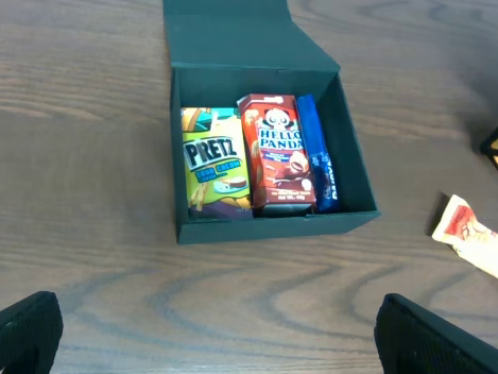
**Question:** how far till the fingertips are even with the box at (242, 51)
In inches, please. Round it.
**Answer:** About 15 inches.

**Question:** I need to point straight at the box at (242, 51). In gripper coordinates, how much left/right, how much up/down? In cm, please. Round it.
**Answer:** Move 3 centimeters to the right and 4 centimeters up.

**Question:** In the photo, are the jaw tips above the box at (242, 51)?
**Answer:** No.

